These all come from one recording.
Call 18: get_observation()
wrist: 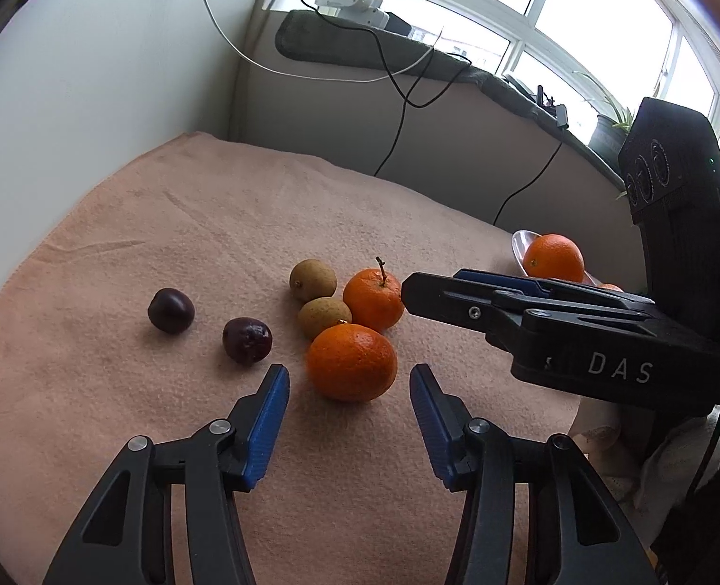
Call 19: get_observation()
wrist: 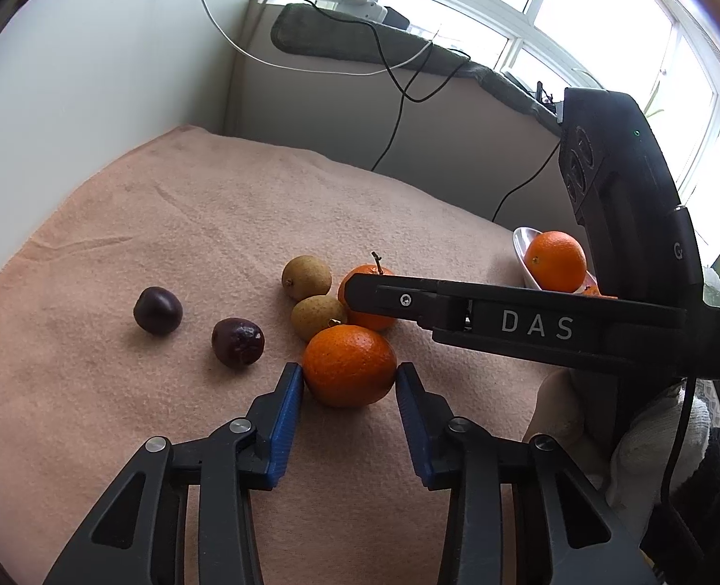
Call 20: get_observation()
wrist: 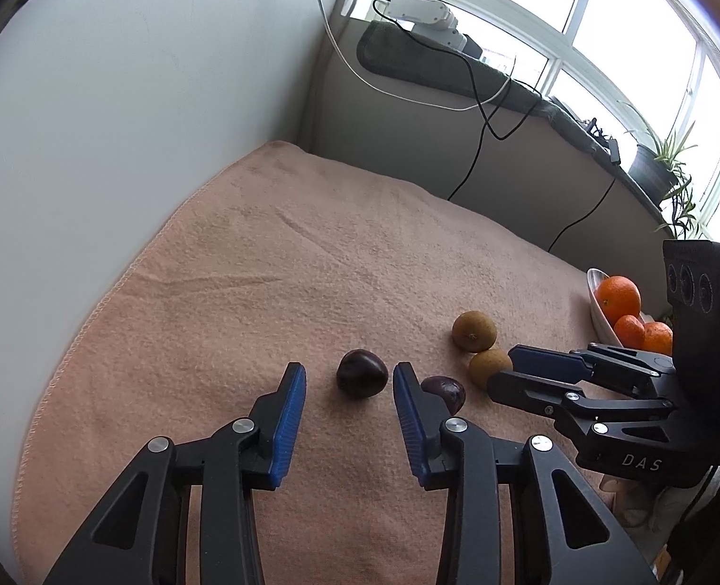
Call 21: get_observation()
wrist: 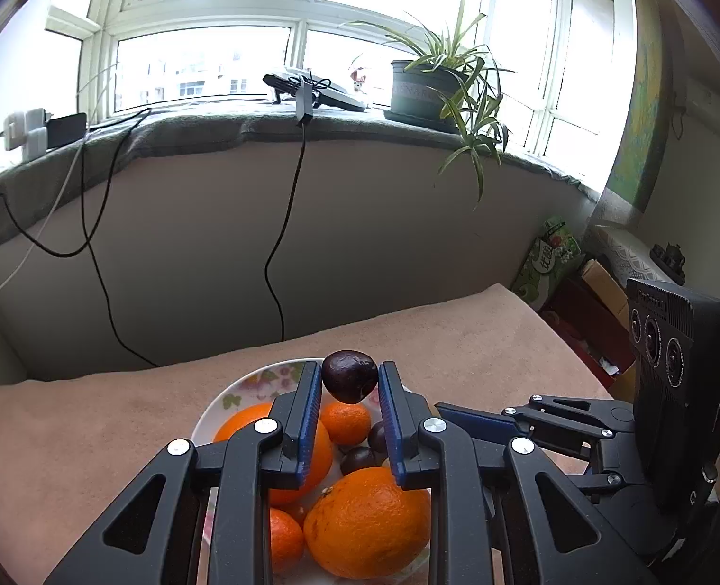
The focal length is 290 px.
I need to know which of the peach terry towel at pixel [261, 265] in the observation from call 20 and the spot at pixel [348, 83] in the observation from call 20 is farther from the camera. The spot at pixel [348, 83] in the observation from call 20
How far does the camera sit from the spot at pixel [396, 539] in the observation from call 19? 8.8cm
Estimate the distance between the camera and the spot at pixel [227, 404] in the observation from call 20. 10.8cm
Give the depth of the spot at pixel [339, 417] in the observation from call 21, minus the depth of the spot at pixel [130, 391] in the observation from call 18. 8.6cm
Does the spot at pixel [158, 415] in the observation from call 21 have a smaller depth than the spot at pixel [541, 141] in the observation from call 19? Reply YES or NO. YES
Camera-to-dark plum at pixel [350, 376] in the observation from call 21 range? 11.3cm
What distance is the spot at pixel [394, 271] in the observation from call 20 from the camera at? 20.4cm
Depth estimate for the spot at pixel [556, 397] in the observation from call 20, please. 11.4cm
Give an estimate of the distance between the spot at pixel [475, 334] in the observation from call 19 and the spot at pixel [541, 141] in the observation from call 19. 49.8cm
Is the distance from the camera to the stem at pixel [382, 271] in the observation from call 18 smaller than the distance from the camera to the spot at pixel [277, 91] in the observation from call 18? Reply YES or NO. YES
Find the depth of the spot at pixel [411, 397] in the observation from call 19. 9.5cm
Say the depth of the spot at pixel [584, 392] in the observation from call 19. 7.6cm
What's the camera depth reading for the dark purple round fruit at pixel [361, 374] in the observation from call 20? 12.3cm
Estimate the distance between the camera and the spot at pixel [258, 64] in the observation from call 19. 32.3cm
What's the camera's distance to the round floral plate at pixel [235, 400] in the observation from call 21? 18.5cm
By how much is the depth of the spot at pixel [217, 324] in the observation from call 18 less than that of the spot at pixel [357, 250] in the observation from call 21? 28.8cm
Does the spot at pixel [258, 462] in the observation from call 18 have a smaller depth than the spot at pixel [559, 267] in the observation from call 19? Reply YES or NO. YES
